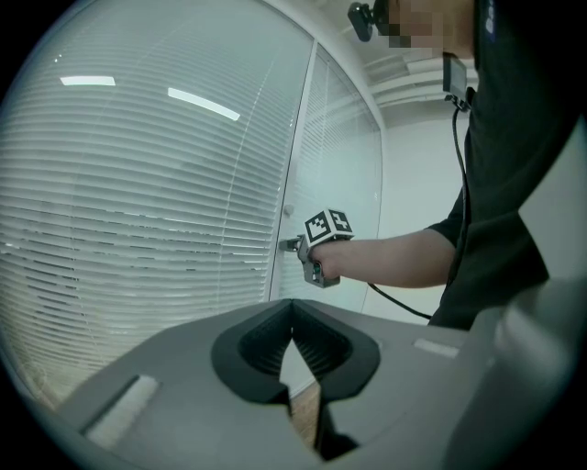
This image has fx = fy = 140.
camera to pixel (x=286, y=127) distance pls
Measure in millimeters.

380

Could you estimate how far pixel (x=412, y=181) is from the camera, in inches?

32.0

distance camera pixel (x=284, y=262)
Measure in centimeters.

43.1

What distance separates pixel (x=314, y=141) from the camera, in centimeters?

45.9

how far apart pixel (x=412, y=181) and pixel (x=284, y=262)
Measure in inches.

43.3

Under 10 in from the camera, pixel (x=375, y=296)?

no

